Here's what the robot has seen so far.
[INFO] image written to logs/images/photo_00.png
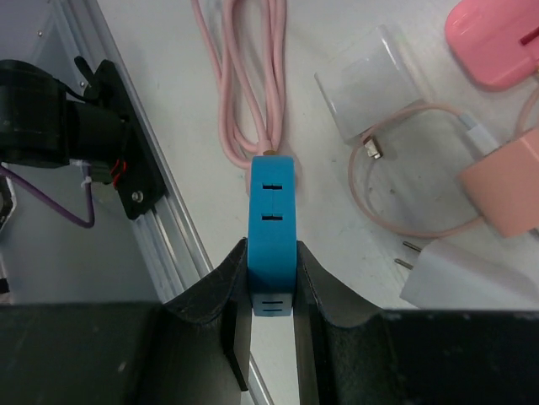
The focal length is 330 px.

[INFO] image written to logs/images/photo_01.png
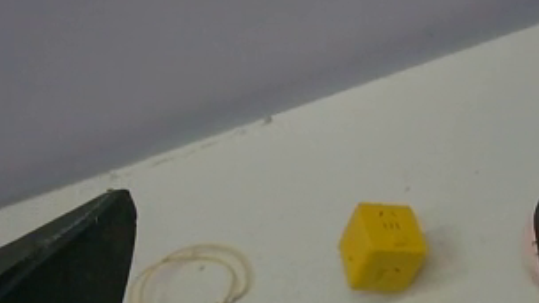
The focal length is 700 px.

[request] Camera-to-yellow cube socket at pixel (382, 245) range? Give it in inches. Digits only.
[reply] 24.7
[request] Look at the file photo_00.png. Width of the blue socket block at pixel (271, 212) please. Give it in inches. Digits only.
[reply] 0.7
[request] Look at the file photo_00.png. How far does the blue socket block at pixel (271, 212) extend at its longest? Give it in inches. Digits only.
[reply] 2.5
